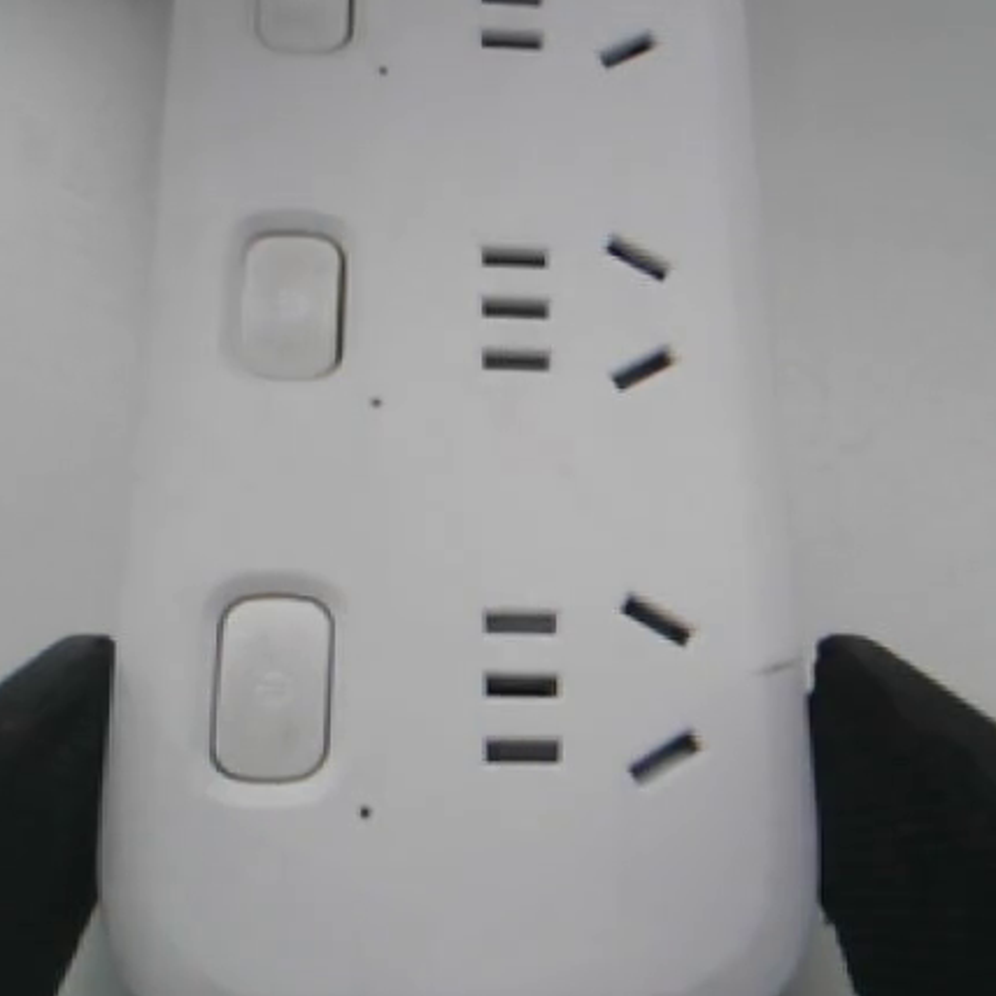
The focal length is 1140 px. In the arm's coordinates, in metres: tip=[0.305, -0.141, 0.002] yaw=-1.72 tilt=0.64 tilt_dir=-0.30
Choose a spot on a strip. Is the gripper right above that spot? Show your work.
Strip: at (464, 489)
Spot straight below the gripper: (475, 765)
Error right in the picture ≈ -0.002 m
Error up in the picture ≈ 0.028 m
Picture right, in the arm's axes = (cos(yaw), sin(yaw)) = (cos(-1.72), sin(-1.72)) = (-0.149, -0.989)
Picture up, in the arm's axes = (-sin(yaw), cos(yaw)) = (0.989, -0.149)
Move = error right · picture right + error up · picture up = -0.002 · (-0.149, -0.989) + 0.028 · (0.989, -0.149) = (0.028, -0.002) m
Goal = tip + move = (0.305, -0.141) + (0.028, -0.002) = (0.333, -0.143) m
Distance to move = √(0.028² + (-0.002)²) = 0.028 m
Lined up (within 0.02 m)? 0.028 ≥ 0.02, so no
